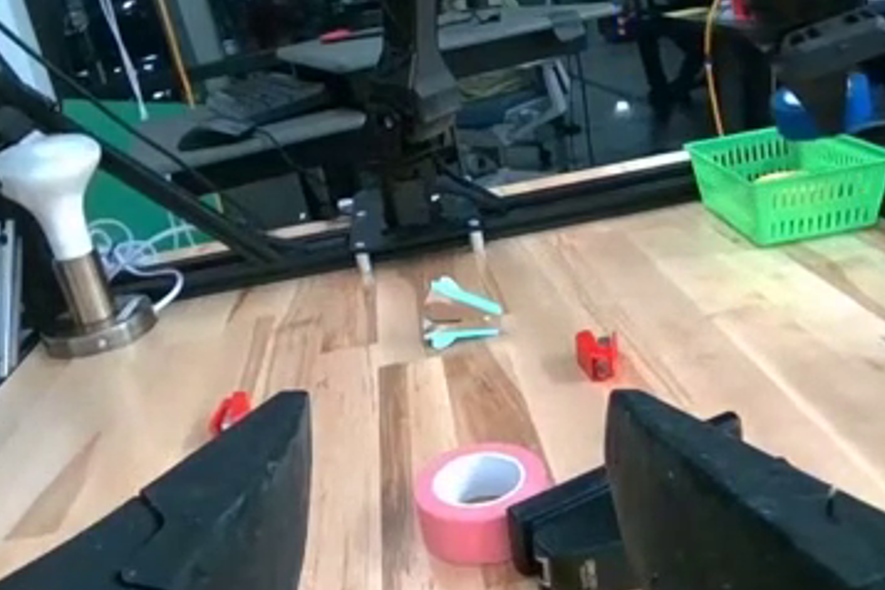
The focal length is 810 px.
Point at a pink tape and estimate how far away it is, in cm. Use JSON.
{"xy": [479, 504], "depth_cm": 35.0}
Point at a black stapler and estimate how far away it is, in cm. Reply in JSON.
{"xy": [576, 539], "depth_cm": 31.5}
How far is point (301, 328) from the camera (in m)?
0.65
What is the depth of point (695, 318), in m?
0.53
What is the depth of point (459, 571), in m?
0.35
